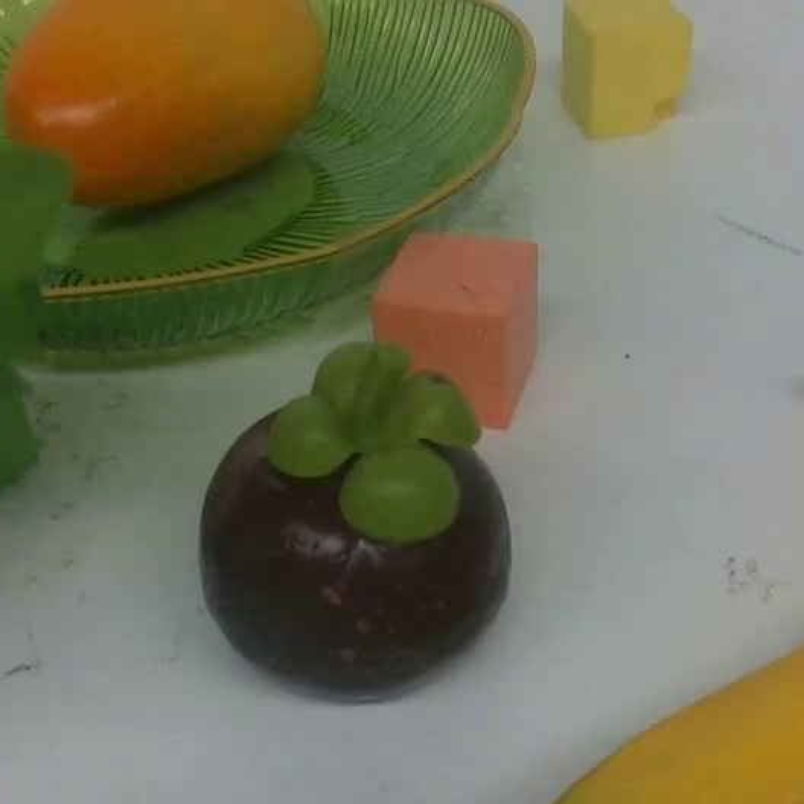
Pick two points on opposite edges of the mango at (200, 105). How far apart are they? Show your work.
True span ≈ 10.3 cm
Opposite edges: (5, 105), (317, 105)
Span in the image = 317 − 5 = 312 px
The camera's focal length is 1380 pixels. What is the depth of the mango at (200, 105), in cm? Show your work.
Distance from the camera = focal length × true span / span in the image = 1380 × 10.3 / 312 = 45.6 cm
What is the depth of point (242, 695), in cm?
29.3
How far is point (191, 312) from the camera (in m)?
0.360
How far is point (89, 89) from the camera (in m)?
0.407
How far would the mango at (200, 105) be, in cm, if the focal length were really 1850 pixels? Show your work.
Distance from the camera = focal length × true span / span in the image = 1850 × 10.3 / 312 = 61.1 cm
